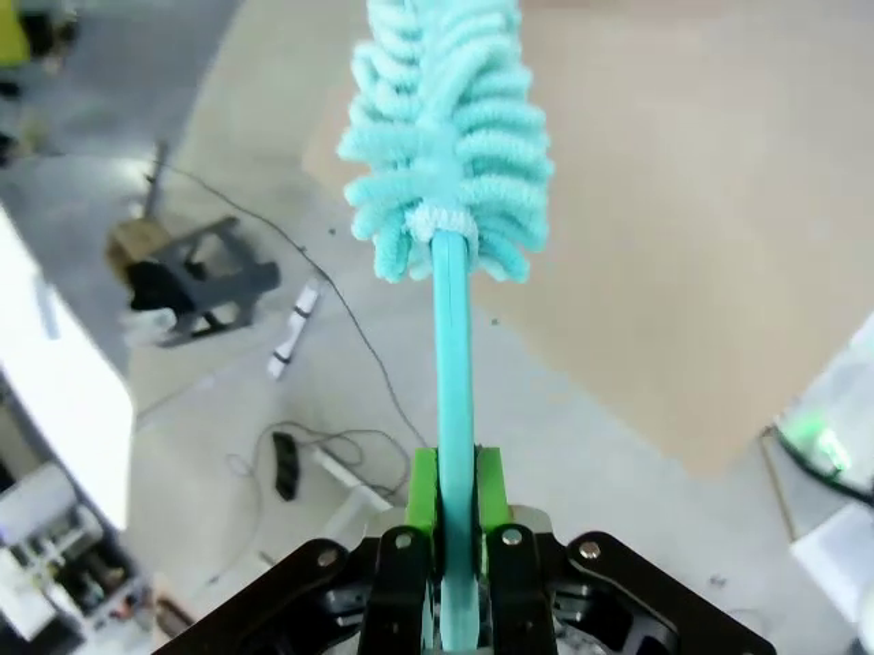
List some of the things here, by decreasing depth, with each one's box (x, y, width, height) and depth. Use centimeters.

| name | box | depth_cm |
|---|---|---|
| cardboard box | [107, 218, 64, 67] | 174.7 |
| white table | [0, 205, 134, 324] | 97.3 |
| brown cardboard sheet | [475, 0, 399, 474] | 42.4 |

